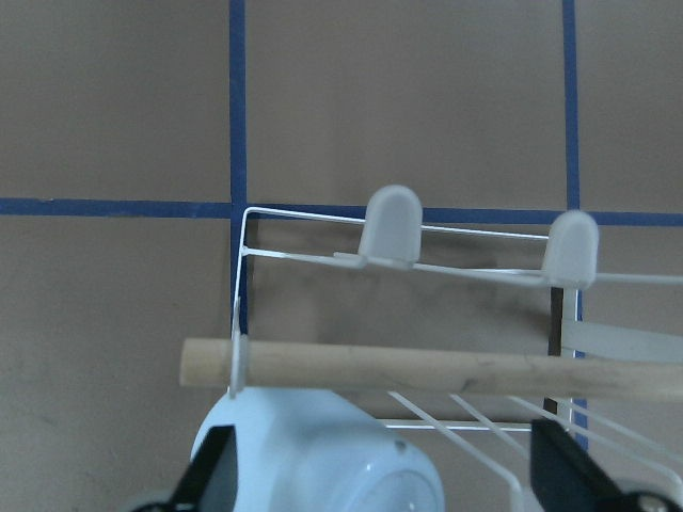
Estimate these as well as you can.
**Question:** So how far away from us is the cup @ x=320, y=459 in this picture?
**Answer:** Approx. 0.178 metres

**Question:** So how far away from us is the wooden rod @ x=427, y=368 in this picture?
**Answer:** Approx. 0.149 metres

**Question:** So how far away from us is pixel x=496, y=254 in this picture?
**Answer:** Approx. 0.340 metres

